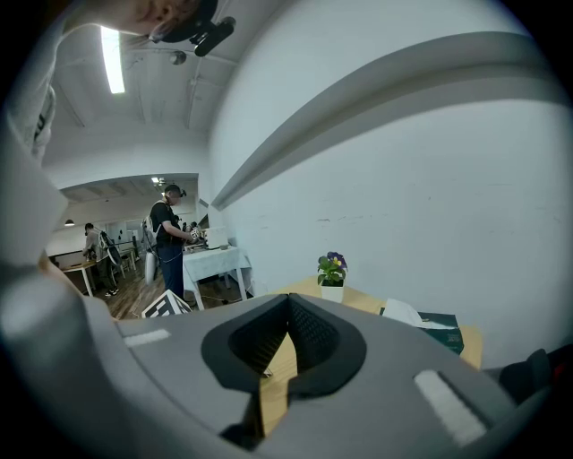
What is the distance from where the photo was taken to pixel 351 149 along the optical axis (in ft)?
1.609

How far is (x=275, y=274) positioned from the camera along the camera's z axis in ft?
3.561

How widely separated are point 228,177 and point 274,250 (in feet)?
2.756

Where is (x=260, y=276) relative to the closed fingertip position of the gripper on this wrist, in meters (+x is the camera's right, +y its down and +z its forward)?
(-0.290, 0.462, 1.218)

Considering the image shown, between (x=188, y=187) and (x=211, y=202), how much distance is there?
4.054m

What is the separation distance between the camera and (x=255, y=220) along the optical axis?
4.026 ft

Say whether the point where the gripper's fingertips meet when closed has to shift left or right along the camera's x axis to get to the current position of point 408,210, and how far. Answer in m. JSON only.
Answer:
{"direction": "right", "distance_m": 0.412}

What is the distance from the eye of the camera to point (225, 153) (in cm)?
126.5

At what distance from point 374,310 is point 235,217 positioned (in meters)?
1.665

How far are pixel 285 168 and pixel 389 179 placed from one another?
602 millimetres

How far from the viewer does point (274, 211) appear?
0.974 m

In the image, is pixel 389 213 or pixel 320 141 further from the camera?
pixel 320 141

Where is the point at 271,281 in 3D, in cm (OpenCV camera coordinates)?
(-15.5, 49.7, 115.5)

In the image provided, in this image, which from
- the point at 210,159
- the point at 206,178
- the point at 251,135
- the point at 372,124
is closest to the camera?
the point at 372,124

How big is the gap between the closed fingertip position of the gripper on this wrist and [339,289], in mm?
302

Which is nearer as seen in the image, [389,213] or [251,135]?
[389,213]

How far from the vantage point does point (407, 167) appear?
13.63 inches

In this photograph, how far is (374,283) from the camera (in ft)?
1.593

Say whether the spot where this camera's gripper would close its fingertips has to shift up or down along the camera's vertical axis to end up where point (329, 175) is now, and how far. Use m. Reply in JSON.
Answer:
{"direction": "up", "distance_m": 0.293}

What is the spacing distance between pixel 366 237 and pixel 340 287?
0.875 feet

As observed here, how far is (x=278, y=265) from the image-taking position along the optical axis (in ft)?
3.371

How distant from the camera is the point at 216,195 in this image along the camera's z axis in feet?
5.675

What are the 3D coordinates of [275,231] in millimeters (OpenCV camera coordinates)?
(-102, 39, 998)

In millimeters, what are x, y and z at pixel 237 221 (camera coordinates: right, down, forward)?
(-634, -57, 1608)

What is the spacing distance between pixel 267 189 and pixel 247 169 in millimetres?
268

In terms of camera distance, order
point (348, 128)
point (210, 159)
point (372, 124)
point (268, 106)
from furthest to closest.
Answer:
point (210, 159), point (268, 106), point (348, 128), point (372, 124)

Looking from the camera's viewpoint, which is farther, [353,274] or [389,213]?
[353,274]
